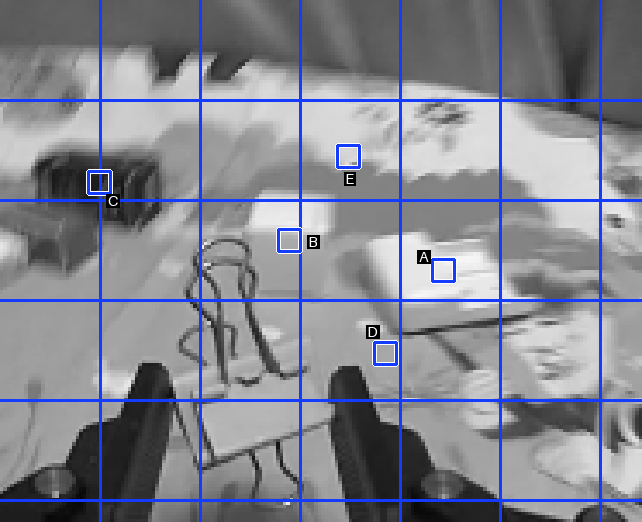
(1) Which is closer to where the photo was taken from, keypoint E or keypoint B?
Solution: Keypoint B.
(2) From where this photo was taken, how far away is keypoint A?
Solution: 276 mm.
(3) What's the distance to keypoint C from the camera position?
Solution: 325 mm.
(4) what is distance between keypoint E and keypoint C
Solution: 197 mm.
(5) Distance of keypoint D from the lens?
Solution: 255 mm.
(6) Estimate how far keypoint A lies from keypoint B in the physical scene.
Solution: 80 mm.
